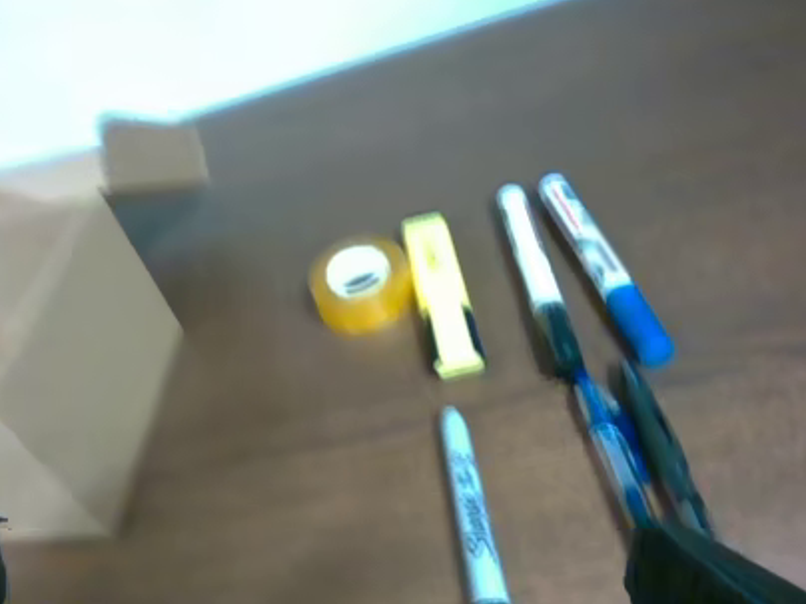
- To bring the dark pen at (661, 449) horizontally closer to the tape roll, is moving it rightward in the image the wrong way? Answer in JSON.
- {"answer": "yes"}
- If the image is split into two equal columns numbered 0 and 1 from the right, which holds the dark pen at (661, 449), column 1 or column 0? Answer in JSON.
- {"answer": "column 0"}
- Plotting raw top-origin pixel (x, y) centers on a standard y-up chart, which point sits nearer the chart's bottom, the dark pen at (661, 449) or the blue pen at (631, 311)? Answer in JSON.
- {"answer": "the blue pen"}
- Which side of the tape roll needs a block so the blue pen at (631, 311) can't slide sideways into it, right or left, from the camera's view? Answer in JSON.
- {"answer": "right"}
- If this photo were flipped upside down, would the dark pen at (661, 449) appear above the tape roll? Answer in JSON.
- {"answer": "yes"}
- To hold on to the blue pen at (631, 311) for as long as possible while panning, which way should the camera go, right or left? Answer in JSON.
- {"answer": "right"}
